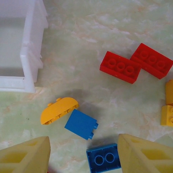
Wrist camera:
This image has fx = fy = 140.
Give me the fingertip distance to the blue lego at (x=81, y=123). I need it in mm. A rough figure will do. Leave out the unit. 116
